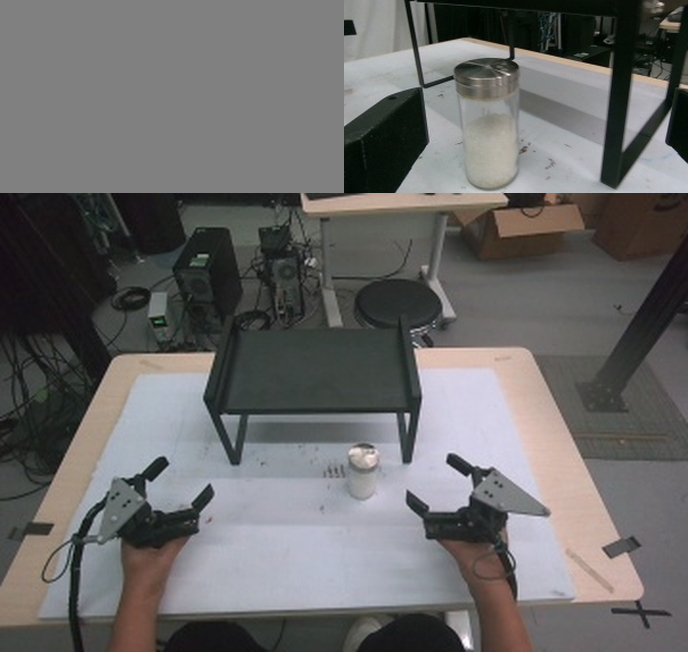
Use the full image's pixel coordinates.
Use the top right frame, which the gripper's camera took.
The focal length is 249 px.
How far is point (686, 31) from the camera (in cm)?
31.3
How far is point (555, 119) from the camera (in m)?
0.306
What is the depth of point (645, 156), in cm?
24.1
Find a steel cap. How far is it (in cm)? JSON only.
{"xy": [485, 71], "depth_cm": 17.6}
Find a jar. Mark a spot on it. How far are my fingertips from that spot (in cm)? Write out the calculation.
Where the fingertips would meet: pixel (543, 95), depth ≈ 11.2 cm
Jar: pixel (488, 121), depth ≈ 17.9 cm
Forward = object depth − fingertip depth = 17.9 − 11.2 = 6.7 cm
Right of the fingertips ≈ -3.4 cm
Down from the fingertips ≈ 2.2 cm
Distance = √(forward² + right² + down²) = √(6.7² + (-3.4)² + 2.2²) = 7.8 cm
